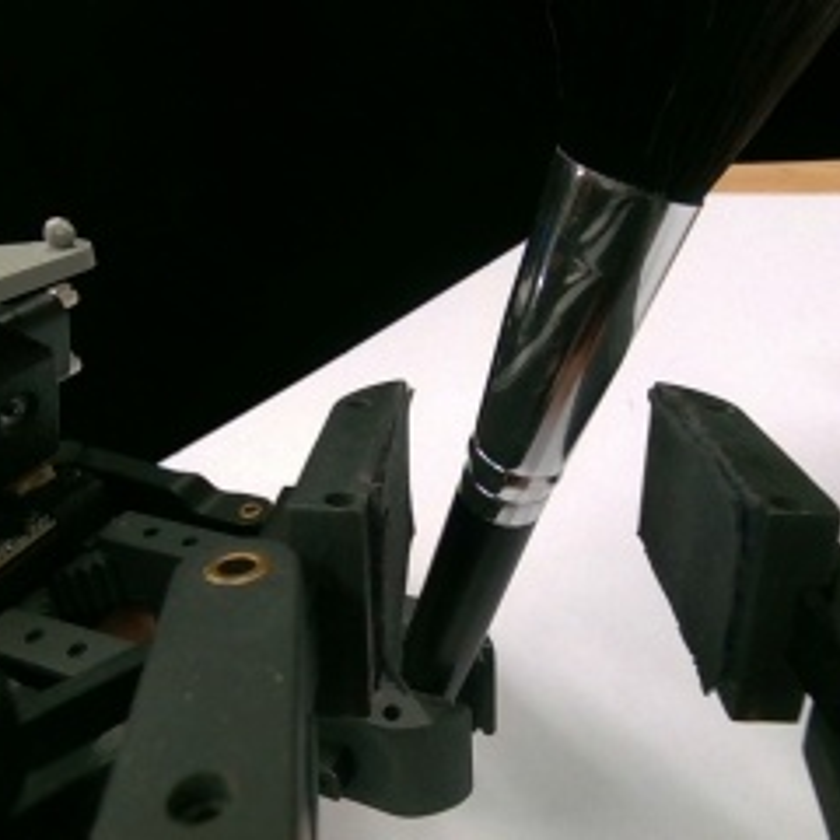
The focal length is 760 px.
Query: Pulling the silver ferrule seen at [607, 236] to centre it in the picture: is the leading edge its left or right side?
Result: left
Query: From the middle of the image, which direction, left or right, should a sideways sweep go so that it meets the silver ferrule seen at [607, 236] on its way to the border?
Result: right
